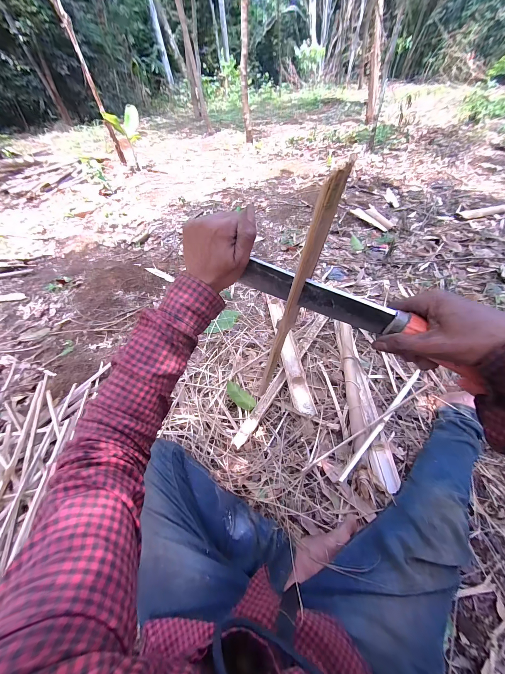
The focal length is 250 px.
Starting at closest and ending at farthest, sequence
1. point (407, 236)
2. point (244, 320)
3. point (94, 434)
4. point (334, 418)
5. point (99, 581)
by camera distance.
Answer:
point (99, 581)
point (94, 434)
point (334, 418)
point (244, 320)
point (407, 236)

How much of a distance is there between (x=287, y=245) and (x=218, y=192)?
3.956ft

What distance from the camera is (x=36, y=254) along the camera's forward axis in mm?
1594

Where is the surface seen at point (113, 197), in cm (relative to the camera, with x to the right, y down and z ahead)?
(-128.2, -128.9, 229.4)

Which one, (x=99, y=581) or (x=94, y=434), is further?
(x=94, y=434)

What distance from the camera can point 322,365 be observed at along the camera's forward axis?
810 mm

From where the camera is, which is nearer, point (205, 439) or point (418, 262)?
point (205, 439)

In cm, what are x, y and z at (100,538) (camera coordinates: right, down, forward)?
(-11.4, 15.1, 18.6)

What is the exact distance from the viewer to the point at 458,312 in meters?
0.22

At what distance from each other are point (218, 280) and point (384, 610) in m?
0.55

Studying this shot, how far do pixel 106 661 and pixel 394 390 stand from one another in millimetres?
819

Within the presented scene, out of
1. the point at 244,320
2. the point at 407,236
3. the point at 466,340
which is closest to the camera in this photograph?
the point at 466,340

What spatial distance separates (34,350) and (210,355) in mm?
756

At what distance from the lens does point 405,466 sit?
0.62 meters

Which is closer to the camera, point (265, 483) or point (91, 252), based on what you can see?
point (265, 483)

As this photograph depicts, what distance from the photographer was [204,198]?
6.962 ft

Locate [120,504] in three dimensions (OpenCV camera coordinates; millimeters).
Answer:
(-116, 147, 218)

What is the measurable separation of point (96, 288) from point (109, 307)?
0.21 meters

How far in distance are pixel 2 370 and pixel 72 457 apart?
111.2 cm

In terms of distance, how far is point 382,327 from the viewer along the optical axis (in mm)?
276

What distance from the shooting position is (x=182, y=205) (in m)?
2.02

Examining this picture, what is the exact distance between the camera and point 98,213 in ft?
6.70

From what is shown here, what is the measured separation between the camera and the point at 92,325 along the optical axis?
1.07 metres
